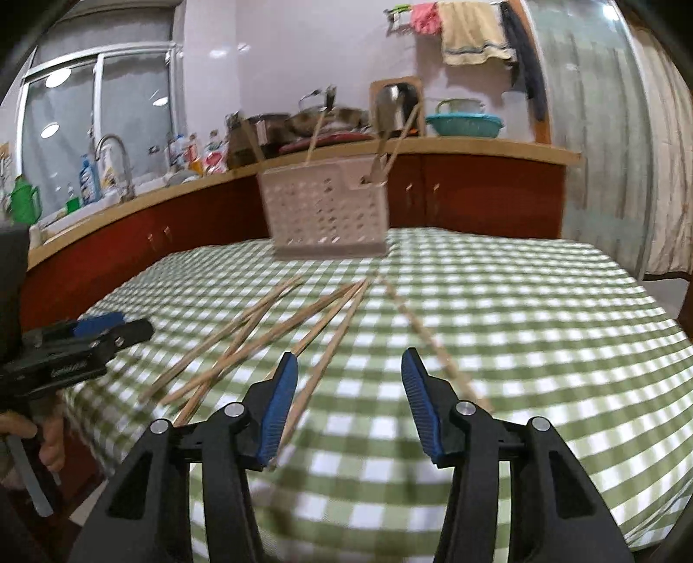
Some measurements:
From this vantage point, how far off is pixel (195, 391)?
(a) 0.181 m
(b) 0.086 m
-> a
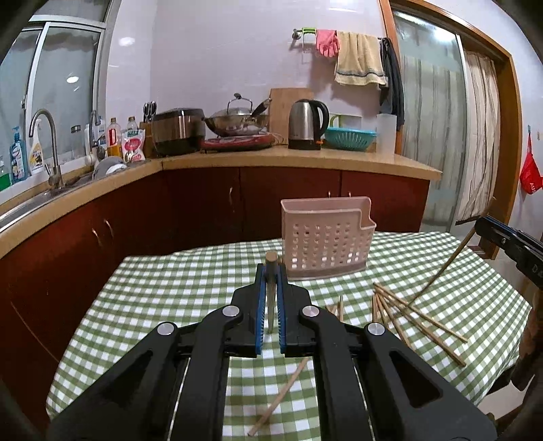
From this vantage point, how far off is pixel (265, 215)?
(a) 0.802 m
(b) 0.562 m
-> a
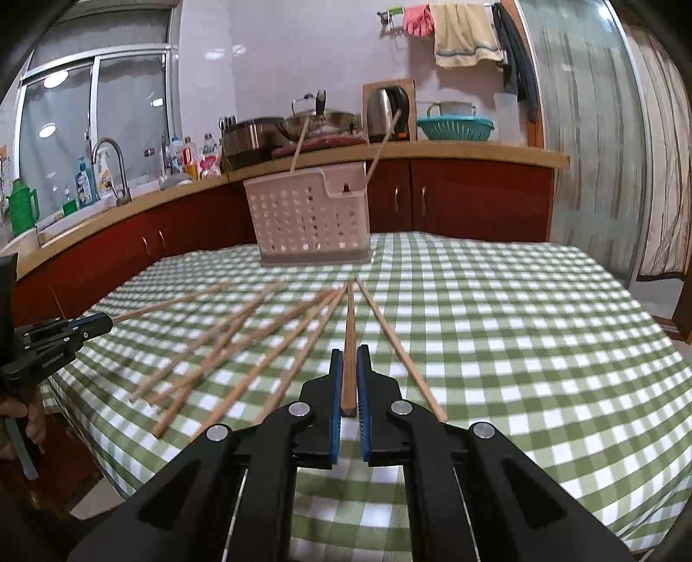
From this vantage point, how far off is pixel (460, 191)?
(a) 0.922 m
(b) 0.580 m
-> b
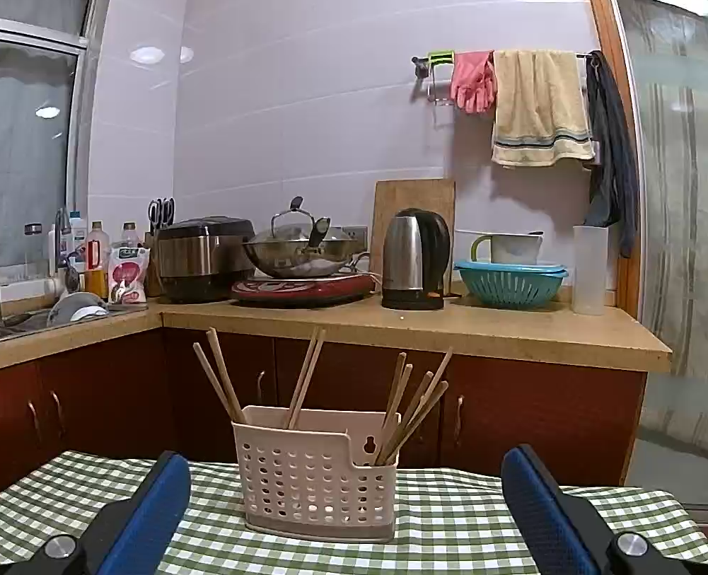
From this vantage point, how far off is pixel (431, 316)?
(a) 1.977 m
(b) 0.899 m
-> b
